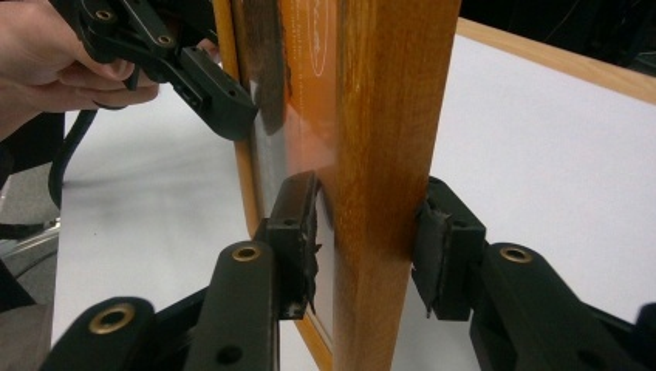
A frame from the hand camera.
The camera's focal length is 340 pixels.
### Which one is deeper in the image, the point at (639,91) or the point at (580,212)? Format: JSON
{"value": "point at (639,91)"}

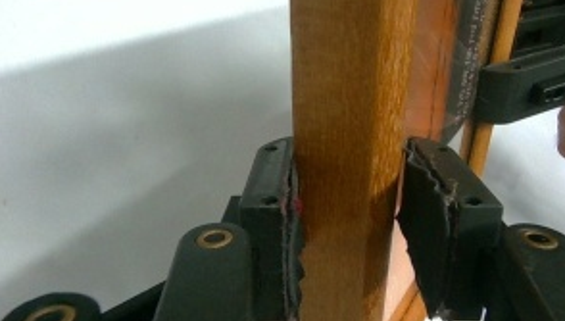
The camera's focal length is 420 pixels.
### Which one is deeper in the image, the point at (22,268) or the point at (318,35)? Format: JSON
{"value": "point at (22,268)"}

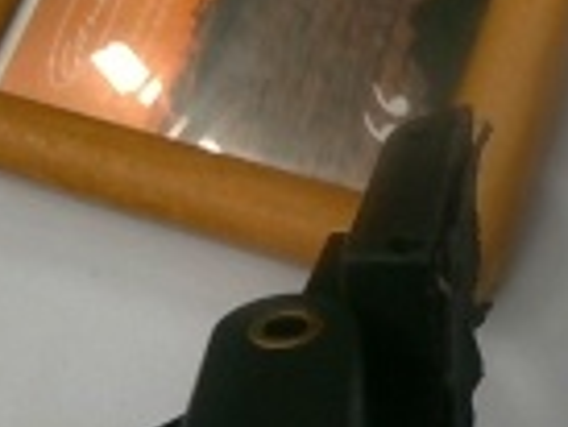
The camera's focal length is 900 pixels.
### Which one is deeper in the image, the point at (429,76) or the point at (458,400)? Format: JSON
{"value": "point at (429,76)"}

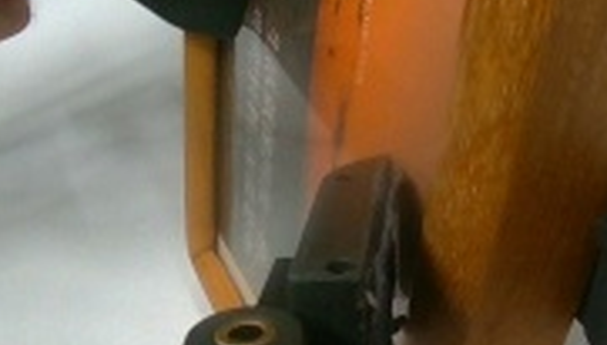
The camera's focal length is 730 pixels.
### Which one is deeper in the image, the point at (273,192) or the point at (461,139)? Format: JSON
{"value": "point at (273,192)"}

